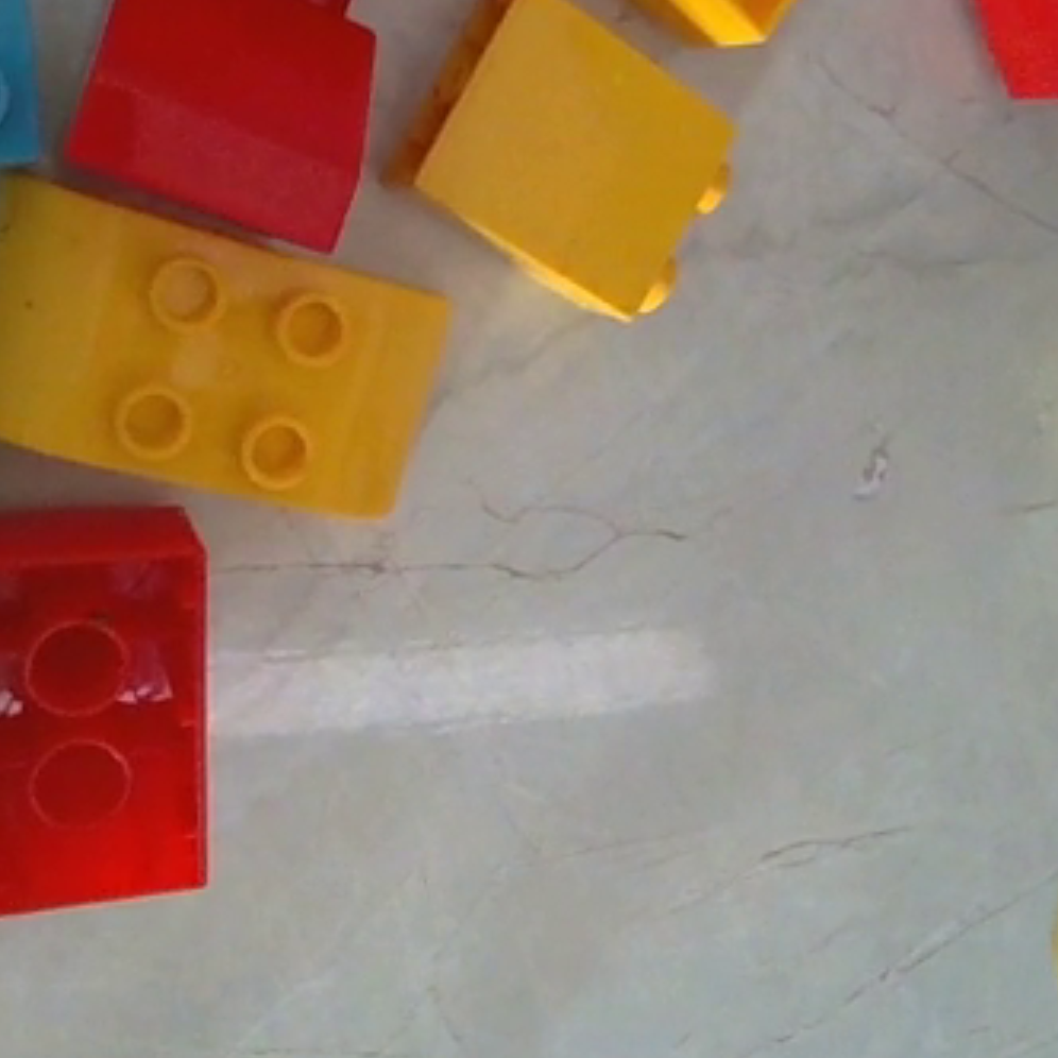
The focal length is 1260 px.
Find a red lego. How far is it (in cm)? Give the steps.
Position in the image: (74, 709)
Endpoints: (70, 508), (75, 906)
Apparent size = sqrt((75 - 70)**2 + (906 - 508)**2) = 398 px
True size ~ 5.1 cm
Depth = focal length * true size / apparent size = 1260 * 5.1 / 398 = 16.1 cm
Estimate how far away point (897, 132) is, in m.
0.202
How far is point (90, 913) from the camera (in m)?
0.186
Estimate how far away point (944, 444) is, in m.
0.218
